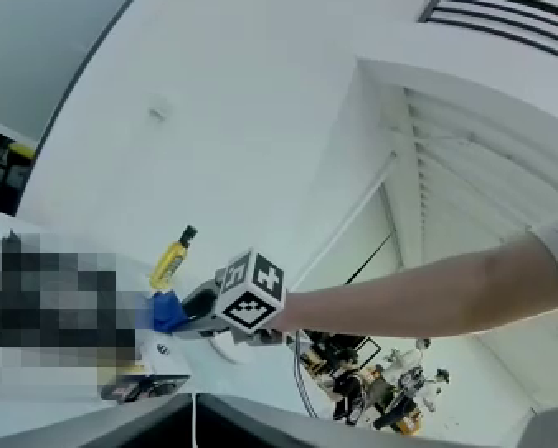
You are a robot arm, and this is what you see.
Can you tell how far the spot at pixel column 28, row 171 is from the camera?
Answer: 2.7 feet
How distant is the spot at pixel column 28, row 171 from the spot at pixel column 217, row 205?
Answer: 3.5 feet
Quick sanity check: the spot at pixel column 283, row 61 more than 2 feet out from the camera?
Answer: Yes
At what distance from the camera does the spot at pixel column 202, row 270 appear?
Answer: 5.4 feet
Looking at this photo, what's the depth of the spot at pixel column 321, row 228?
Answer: 7.8 feet
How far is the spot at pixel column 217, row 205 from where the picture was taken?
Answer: 4.9 feet
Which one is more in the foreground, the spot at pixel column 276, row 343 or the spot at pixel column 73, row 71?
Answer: The spot at pixel column 276, row 343
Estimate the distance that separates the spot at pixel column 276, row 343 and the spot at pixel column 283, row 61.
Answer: 4.8 feet
